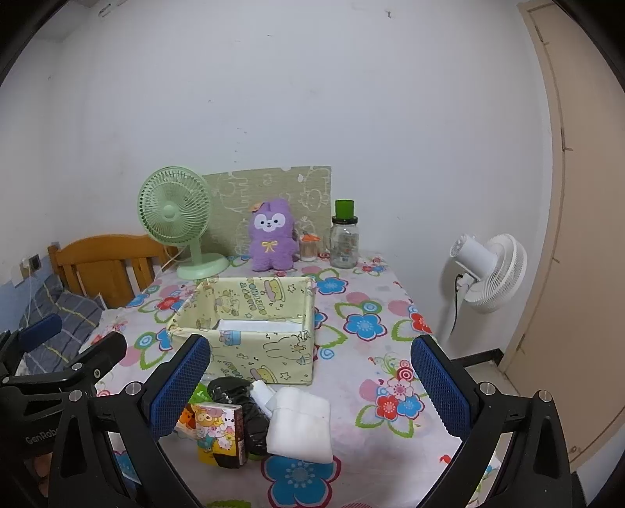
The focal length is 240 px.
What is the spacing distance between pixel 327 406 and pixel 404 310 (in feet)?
0.945

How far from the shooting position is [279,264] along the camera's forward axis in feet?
2.198

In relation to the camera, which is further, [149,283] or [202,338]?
[149,283]

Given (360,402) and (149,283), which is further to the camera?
(149,283)

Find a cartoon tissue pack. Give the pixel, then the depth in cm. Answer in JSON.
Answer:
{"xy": [219, 432], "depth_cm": 19.6}

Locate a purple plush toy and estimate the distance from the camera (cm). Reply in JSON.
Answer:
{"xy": [272, 237], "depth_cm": 66.2}

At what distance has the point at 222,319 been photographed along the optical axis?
437mm

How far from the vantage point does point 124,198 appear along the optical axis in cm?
70.1

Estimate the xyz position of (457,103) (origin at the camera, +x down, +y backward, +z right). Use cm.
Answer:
(-58.7, -58.9, 52.3)

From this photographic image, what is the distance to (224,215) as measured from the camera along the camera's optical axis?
75.6 centimetres

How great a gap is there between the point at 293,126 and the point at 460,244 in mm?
642

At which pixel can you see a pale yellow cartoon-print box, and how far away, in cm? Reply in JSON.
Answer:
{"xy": [250, 332], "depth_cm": 27.4}

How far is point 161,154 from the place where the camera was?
65.4cm

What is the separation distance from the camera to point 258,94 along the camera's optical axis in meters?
0.599

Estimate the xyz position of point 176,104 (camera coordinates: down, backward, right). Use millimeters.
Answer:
(-556, -586, -458)

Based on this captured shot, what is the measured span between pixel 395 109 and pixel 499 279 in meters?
0.626

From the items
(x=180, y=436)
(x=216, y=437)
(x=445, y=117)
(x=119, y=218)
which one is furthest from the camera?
(x=119, y=218)

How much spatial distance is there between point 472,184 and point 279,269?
757 millimetres

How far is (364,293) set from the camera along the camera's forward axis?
544 millimetres

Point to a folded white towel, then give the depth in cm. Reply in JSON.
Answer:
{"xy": [301, 426], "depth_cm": 21.9}

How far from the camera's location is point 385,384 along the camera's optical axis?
0.303 metres

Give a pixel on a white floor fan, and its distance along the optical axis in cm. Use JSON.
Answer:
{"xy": [490, 272], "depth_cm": 61.6}
